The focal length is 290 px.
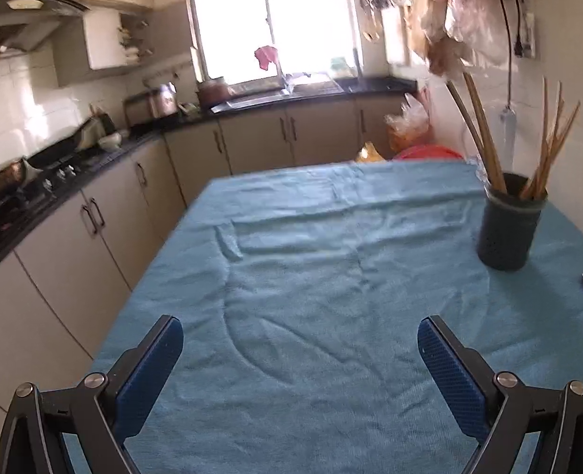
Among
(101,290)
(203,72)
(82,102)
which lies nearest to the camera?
(101,290)

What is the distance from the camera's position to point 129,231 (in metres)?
1.175

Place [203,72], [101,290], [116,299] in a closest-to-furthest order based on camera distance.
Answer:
[101,290]
[116,299]
[203,72]

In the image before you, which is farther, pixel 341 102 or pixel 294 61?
pixel 294 61

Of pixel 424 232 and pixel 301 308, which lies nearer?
pixel 301 308

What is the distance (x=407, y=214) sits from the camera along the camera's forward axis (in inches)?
16.63

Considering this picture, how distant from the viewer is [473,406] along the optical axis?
0.195ft

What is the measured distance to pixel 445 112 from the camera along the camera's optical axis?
101.6 centimetres

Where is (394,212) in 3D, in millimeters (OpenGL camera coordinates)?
(160, 38, -431)

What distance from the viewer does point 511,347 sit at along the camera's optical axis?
7.86 inches

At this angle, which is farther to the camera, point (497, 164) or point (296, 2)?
point (296, 2)

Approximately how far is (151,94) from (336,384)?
5.528ft

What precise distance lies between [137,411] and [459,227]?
0.427 metres

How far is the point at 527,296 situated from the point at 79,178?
51.32 inches

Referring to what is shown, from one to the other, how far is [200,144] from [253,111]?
0.360 metres

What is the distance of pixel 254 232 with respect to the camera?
44.3 cm

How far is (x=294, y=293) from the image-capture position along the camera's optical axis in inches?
12.59

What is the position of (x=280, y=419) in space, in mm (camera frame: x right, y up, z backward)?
(-9, -144, -197)

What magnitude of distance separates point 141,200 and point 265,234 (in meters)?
1.123

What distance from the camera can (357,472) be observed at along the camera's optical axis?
14.9 centimetres

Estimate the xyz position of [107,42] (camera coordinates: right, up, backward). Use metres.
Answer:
(-1.106, 1.147, -1.164)

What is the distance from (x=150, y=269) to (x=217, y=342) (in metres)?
0.192

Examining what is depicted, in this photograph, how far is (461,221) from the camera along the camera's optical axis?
1.258 ft
